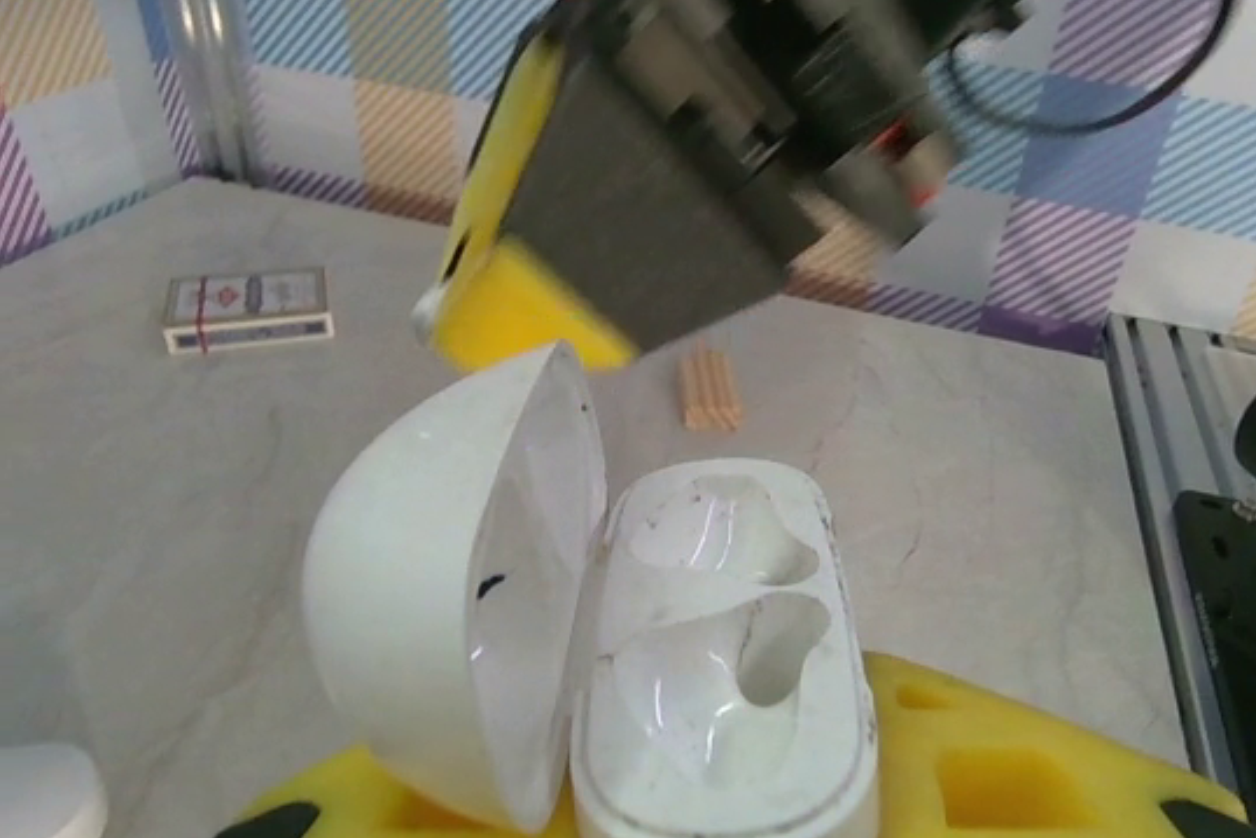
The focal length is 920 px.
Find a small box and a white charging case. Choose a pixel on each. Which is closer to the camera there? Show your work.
Small box: pixel (257, 309), depth ≈ 53.8 cm
White charging case: pixel (505, 631), depth ≈ 5.8 cm
Depths: 5.8 < 53.8
Answer: white charging case
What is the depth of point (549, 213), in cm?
15.8
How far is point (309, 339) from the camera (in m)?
0.547
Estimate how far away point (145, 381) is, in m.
0.499
